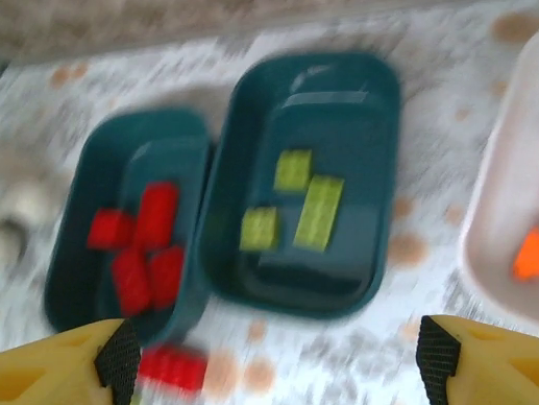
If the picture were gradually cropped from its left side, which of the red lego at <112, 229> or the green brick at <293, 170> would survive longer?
the green brick
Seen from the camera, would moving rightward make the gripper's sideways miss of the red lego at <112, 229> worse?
yes
